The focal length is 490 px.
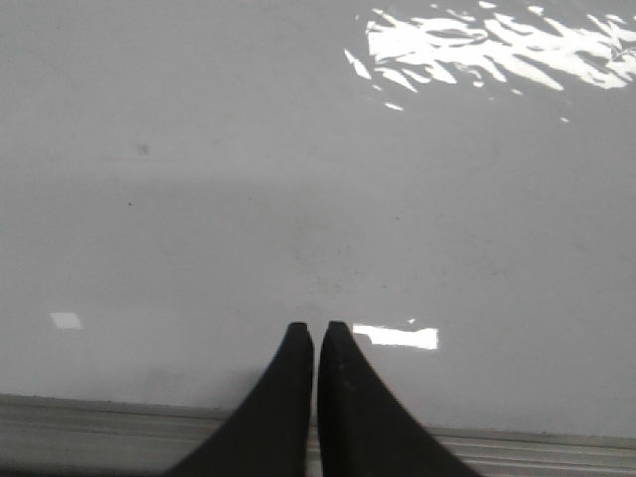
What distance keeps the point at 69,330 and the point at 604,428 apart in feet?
0.529

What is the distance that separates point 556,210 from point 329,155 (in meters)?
0.071

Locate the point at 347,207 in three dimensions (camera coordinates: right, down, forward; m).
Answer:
(0.009, -0.004, 0.153)

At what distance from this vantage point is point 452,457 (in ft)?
0.217

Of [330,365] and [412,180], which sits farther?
[412,180]

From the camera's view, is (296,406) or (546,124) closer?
(296,406)

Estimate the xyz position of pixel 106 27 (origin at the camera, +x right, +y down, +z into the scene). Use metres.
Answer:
(-0.069, -0.063, 0.162)

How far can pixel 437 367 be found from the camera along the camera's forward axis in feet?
0.482

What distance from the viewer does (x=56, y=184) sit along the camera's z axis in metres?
0.157

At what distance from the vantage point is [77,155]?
158 millimetres

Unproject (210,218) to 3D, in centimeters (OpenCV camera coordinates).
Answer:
(-3.4, 0.0, 15.4)

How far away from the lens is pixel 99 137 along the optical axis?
0.158 metres

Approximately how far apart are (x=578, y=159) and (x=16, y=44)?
18.4 centimetres

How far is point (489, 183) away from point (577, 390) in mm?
66

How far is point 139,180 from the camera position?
0.513 ft

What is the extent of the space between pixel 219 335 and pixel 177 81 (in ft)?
0.269

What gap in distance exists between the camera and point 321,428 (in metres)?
0.104

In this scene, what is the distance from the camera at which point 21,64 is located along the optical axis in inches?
6.36

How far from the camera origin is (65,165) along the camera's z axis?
0.157 meters

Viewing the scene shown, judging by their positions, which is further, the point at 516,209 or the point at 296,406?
the point at 516,209

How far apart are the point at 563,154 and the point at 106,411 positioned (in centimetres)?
15.7
